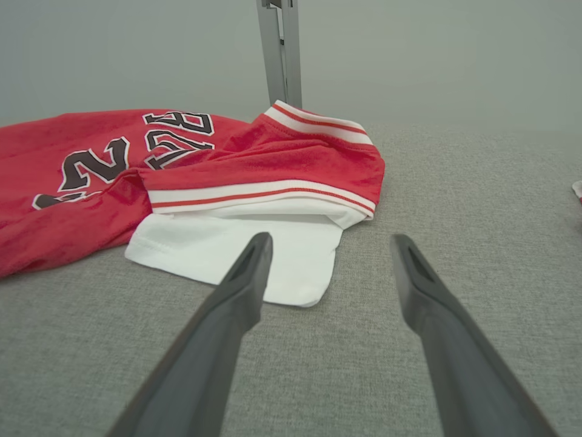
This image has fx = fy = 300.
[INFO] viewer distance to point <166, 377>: 6.4 cm.
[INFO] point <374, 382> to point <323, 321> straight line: 4.1 cm.
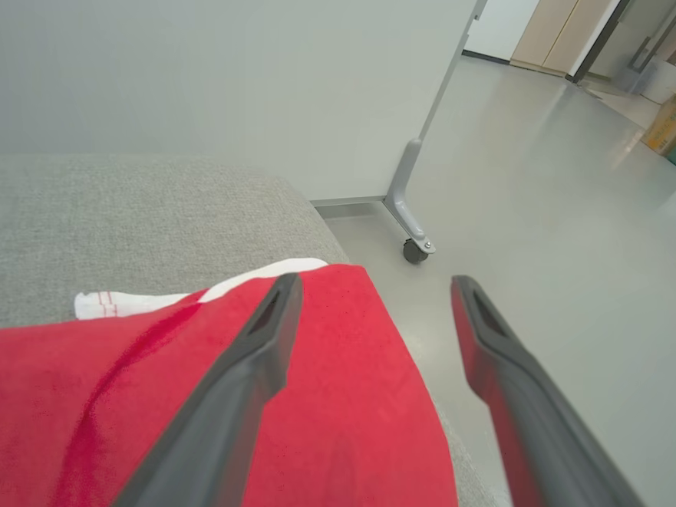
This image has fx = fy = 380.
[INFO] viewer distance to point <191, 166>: 38.1 cm.
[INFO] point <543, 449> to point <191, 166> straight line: 38.5 cm.
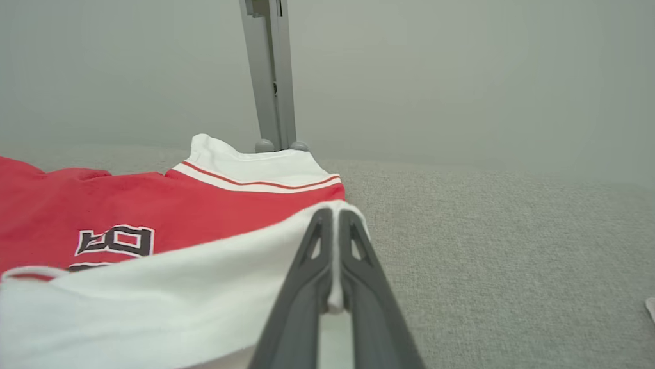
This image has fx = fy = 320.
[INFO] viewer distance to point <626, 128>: 52.9 cm.
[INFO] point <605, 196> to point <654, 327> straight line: 15.2 cm.
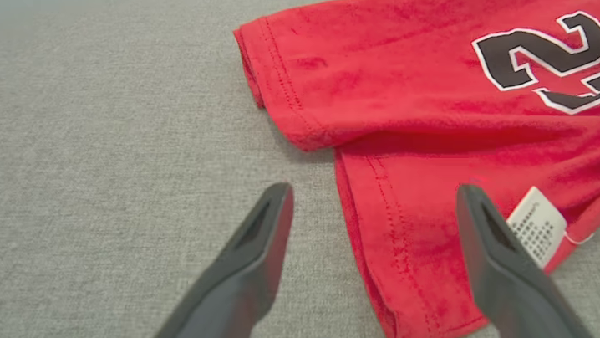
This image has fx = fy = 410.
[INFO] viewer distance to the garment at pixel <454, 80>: 22.4 cm.
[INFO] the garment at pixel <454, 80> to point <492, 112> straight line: 3.4 cm.
